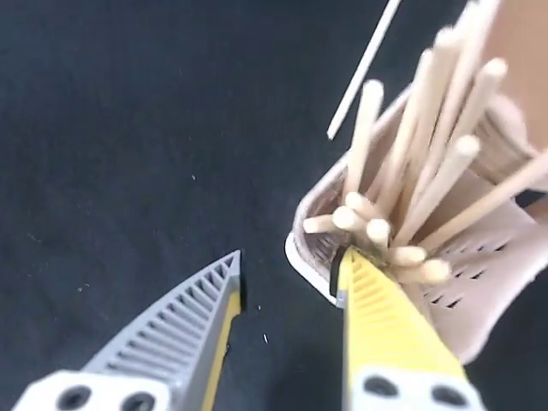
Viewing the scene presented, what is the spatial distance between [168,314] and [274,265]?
19.9 cm

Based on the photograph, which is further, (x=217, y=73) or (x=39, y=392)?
(x=217, y=73)

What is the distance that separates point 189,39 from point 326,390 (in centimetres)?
29.6

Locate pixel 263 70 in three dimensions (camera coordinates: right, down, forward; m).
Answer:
(-0.001, -0.107, 0.322)

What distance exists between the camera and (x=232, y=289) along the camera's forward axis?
0.391 ft

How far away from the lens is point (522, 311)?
0.938 ft

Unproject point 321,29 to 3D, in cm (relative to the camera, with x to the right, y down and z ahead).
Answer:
(4.8, -14.4, 32.8)

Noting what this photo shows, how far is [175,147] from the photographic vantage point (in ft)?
1.03

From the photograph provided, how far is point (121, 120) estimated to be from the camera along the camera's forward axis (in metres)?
0.32

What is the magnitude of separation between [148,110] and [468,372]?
1.028ft

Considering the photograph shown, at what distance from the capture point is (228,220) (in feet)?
0.99

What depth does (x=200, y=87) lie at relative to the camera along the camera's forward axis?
321 mm

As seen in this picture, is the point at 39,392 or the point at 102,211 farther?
the point at 102,211

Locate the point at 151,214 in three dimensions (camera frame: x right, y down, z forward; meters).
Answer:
(-0.089, 0.011, 0.305)

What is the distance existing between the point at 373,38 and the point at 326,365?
0.858 feet

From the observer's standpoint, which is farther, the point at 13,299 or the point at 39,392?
the point at 13,299

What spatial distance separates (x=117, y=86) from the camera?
0.32 meters

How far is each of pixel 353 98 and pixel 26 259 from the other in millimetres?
286

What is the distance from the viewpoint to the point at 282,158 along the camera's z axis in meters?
0.31

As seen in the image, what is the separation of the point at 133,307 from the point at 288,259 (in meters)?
0.12

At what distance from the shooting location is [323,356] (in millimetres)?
284
